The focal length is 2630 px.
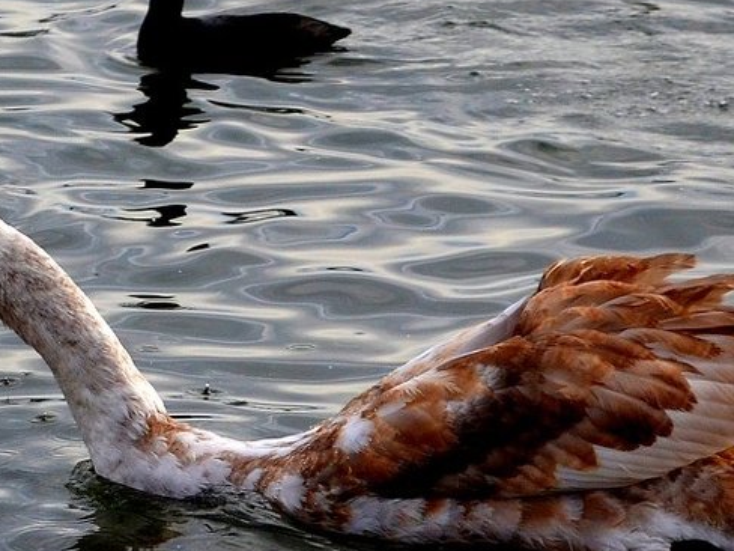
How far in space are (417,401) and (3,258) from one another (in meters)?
1.70

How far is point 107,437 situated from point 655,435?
6.71ft

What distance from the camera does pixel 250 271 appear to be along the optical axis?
36.3 ft

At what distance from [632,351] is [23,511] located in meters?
2.18

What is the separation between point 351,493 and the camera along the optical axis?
8730mm

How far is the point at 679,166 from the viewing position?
12098 mm

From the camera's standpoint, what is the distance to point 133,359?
1020 centimetres

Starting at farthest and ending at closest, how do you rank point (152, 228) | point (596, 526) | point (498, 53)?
point (498, 53) → point (152, 228) → point (596, 526)

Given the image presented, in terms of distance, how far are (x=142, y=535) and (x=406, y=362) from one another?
1.44 m

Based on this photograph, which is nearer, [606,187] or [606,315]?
[606,315]

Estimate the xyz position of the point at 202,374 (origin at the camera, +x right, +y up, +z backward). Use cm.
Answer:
(-63, -38, -1013)

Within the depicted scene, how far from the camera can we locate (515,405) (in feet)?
27.6

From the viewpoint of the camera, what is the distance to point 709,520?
27.5ft

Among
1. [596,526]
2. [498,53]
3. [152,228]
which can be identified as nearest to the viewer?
[596,526]

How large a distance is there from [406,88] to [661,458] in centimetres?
542

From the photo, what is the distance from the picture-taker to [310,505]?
8796mm

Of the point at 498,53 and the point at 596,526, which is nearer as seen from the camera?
the point at 596,526

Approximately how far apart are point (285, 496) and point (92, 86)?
5232 mm

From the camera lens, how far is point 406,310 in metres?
10.6

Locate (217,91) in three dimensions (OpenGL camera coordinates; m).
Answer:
(-0.77, 0.95, -13.59)

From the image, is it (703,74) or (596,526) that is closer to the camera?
(596,526)

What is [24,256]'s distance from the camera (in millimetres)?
9363

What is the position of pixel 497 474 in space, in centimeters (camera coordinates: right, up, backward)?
(42, -64, -852)
